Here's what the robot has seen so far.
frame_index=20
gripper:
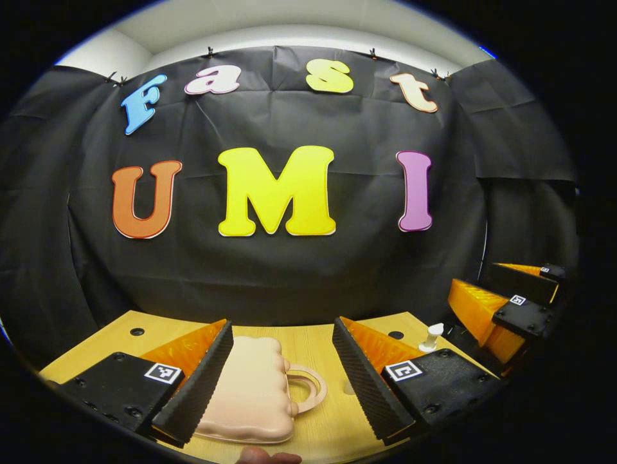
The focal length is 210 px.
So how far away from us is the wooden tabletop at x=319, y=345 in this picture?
The wooden tabletop at x=319, y=345 sits about 19 inches away.

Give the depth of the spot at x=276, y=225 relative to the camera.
Somewhere near 23 inches.

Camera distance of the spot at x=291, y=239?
Its depth is about 23 inches.

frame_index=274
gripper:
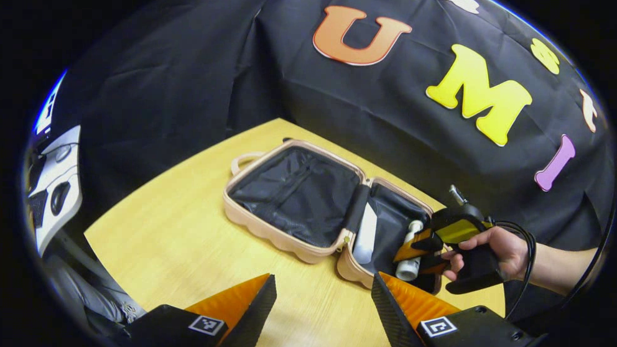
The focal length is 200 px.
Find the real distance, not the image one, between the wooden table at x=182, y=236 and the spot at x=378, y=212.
Best guess: 17 inches.

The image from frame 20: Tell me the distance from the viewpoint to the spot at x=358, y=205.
The depth is 24 inches.

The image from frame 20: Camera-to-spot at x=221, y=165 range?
It's roughly 22 inches from the lens.

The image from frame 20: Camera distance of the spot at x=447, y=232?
Approximately 26 inches.

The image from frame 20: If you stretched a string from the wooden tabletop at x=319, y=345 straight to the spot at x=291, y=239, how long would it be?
Approximately 14 inches.

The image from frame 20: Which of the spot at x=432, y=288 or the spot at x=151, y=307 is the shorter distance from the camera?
That would be the spot at x=151, y=307.

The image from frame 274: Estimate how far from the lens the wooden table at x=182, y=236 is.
Looks like 10 inches.

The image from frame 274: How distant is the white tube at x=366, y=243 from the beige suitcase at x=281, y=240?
About 6 inches apart.

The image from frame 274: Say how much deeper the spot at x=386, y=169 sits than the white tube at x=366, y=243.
It's 14 inches farther away.

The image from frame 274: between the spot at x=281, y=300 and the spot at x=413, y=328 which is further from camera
The spot at x=281, y=300 is deeper.

